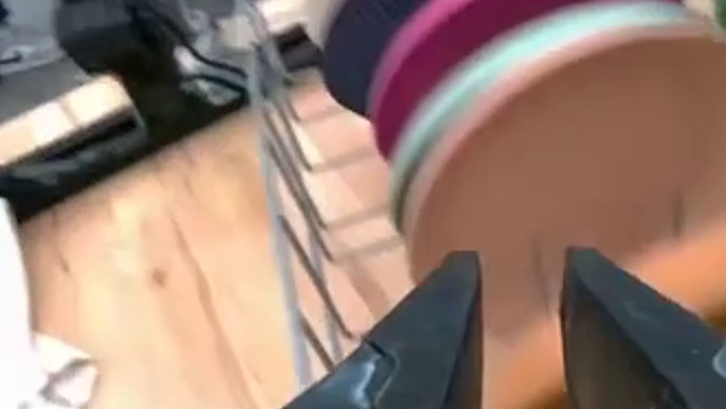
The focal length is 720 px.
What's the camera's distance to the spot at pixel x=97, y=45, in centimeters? 63cm
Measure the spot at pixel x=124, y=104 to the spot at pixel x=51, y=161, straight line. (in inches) 4in
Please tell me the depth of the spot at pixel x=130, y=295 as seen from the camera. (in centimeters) 59cm
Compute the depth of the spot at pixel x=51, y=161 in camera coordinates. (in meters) 0.73m
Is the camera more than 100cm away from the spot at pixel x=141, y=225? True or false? False
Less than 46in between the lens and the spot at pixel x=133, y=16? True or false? True
